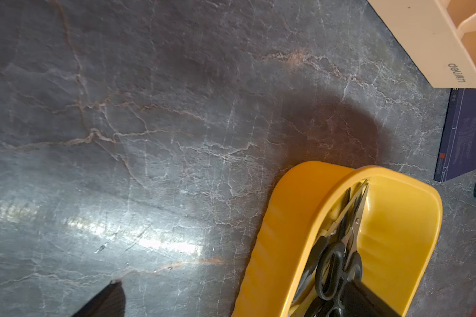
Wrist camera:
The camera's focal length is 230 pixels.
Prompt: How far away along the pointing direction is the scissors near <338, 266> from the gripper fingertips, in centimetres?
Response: 8.9cm

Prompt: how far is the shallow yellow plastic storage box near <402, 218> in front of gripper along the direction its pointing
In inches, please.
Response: 4.7in

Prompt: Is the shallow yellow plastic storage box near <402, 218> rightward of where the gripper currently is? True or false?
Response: true

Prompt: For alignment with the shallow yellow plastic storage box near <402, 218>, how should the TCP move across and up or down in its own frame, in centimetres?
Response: 16.8cm right, 6.0cm down

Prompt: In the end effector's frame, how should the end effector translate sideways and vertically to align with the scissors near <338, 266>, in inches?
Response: 3.9in right, 3.5in down

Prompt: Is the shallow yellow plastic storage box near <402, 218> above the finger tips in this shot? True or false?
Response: true

